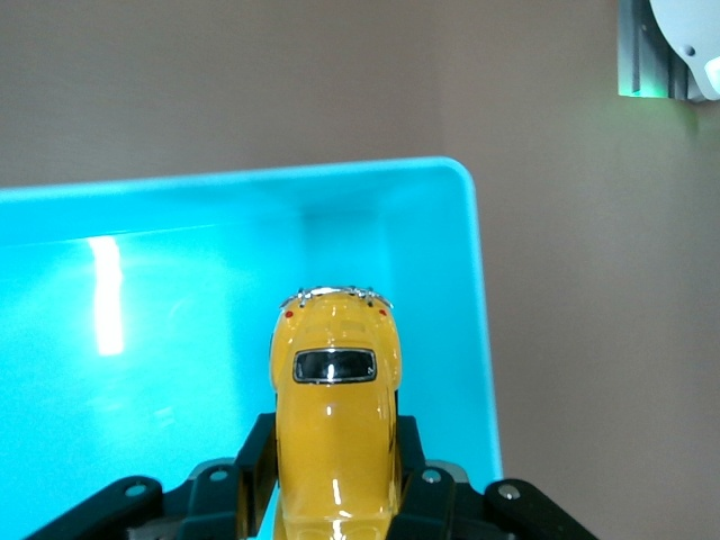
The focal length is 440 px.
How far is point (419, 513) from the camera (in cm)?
9.5
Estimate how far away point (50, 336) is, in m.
0.23
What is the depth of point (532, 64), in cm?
31.8
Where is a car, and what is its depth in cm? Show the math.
Position in the image: (335, 362)
Edges: (276, 413), (396, 413)
Apparent span = 396 - 276 = 120 px
Real span ≈ 3.8 cm
Distance = focal length × real span / apparent span = 440 × 3.8 / 120 = 13.9 cm
